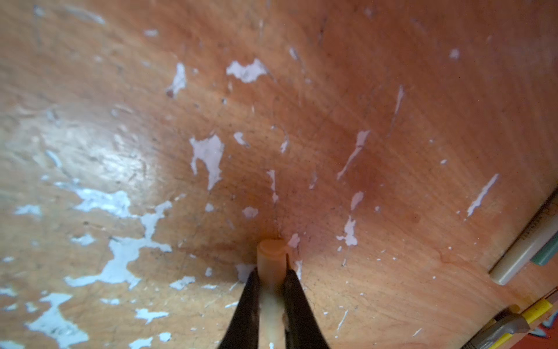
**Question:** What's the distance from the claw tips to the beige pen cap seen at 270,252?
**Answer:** 2.1 cm

